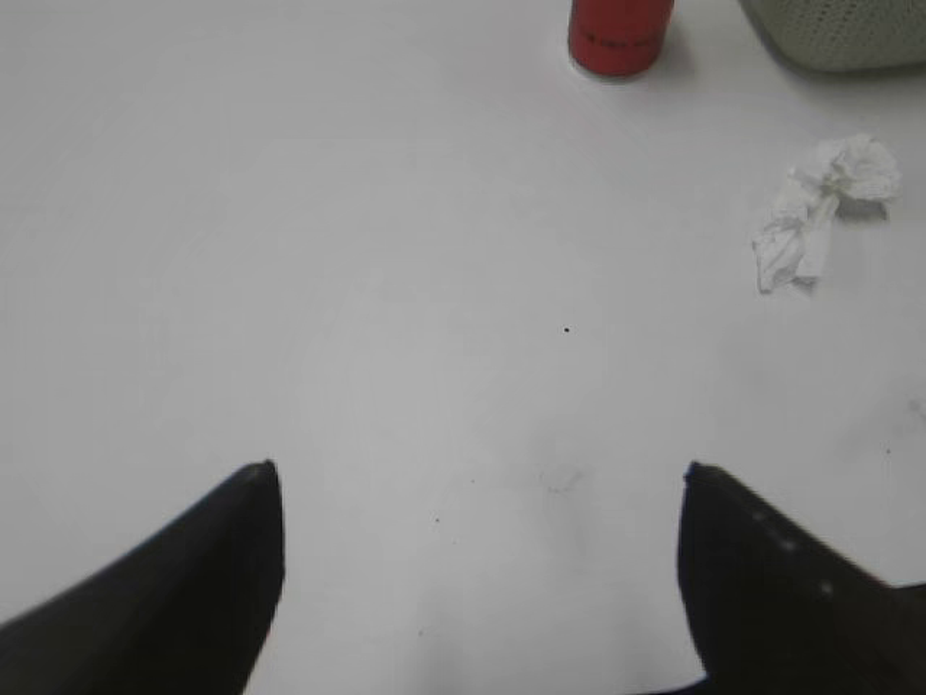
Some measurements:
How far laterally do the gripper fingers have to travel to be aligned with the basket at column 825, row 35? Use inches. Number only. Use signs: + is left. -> -7.8
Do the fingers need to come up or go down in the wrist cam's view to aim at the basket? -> up
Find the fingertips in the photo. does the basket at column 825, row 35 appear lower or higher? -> higher
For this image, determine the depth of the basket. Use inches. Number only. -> 15.8
